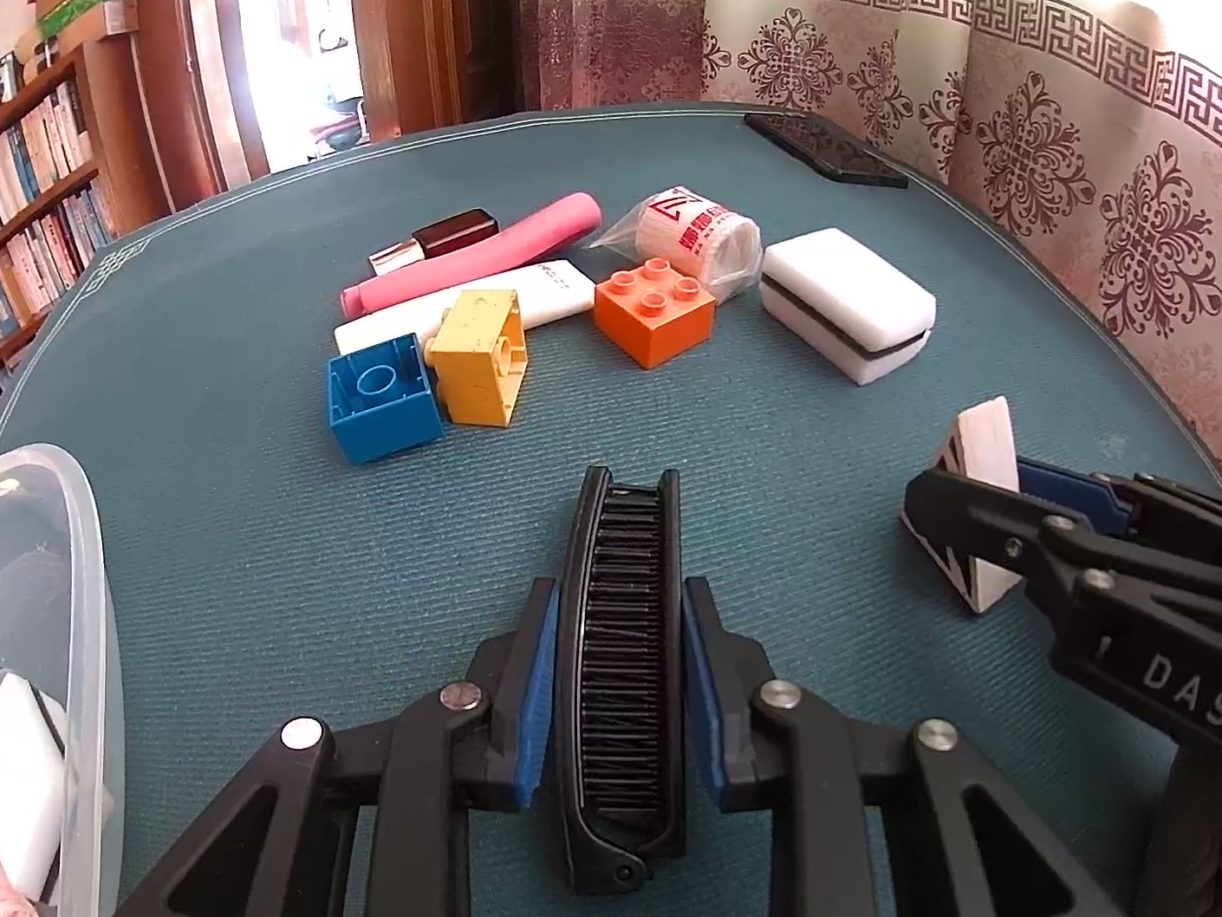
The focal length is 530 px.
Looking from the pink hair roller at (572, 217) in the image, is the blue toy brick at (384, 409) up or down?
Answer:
down
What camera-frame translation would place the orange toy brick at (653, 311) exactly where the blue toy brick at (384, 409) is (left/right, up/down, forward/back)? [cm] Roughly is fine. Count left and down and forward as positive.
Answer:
8, 3, -3
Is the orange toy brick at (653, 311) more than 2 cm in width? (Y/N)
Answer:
Y
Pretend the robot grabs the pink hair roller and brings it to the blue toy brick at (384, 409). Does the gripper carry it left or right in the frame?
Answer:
left
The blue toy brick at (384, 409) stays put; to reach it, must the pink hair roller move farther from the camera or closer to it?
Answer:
closer
